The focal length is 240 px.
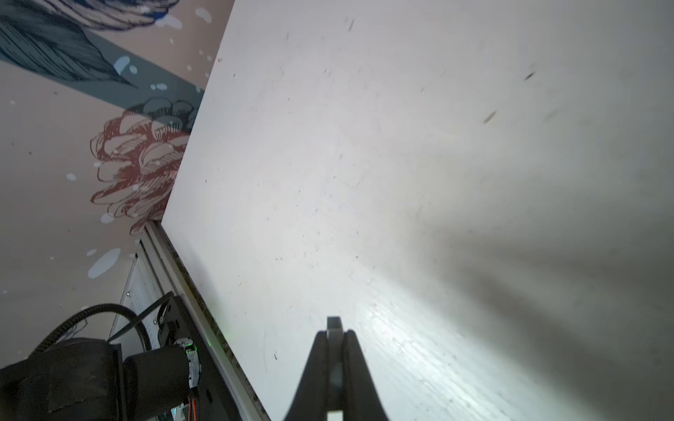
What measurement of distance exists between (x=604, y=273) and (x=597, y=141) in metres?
0.061

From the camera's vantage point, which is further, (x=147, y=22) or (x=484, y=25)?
(x=147, y=22)

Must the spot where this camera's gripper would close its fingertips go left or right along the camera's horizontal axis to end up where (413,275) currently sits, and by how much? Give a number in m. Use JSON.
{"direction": "right", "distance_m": 0.054}

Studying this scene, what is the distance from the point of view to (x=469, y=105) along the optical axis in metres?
0.155

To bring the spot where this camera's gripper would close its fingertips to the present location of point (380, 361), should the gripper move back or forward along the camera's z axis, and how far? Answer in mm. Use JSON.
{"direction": "forward", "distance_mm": 71}

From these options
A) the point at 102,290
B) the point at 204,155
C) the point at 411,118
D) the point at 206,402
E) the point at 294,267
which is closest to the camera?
the point at 411,118

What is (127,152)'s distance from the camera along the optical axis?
1.381 feet

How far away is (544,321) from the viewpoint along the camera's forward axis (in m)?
0.120

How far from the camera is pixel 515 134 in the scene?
0.138 m

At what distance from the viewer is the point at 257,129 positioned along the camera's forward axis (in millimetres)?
295

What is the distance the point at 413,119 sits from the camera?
6.96 inches

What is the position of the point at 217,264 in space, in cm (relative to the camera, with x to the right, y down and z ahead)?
(-15.2, 7.0, 30.4)

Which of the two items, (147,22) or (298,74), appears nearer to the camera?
(298,74)

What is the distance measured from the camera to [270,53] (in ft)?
0.995

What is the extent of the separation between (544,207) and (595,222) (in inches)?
0.77

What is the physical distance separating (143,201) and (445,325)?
1.816ft

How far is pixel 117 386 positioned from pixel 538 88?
398mm

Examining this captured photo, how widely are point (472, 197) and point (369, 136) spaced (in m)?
0.091

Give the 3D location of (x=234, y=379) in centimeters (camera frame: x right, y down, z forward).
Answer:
(-11.2, 17.7, 25.9)

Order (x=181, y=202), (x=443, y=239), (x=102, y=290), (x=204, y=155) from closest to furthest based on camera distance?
1. (x=443, y=239)
2. (x=204, y=155)
3. (x=181, y=202)
4. (x=102, y=290)

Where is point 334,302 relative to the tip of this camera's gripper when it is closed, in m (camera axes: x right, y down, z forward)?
(0.000, 0.023, 0.100)

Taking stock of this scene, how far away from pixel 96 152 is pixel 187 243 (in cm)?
22.3

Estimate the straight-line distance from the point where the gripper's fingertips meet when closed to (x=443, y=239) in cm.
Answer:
9.7

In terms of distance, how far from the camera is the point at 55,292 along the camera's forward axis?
0.424 m

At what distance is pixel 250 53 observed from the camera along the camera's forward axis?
333 mm

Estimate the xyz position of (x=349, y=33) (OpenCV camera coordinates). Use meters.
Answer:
(0.013, -0.156, 0.227)

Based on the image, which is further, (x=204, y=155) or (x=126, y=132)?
(x=126, y=132)
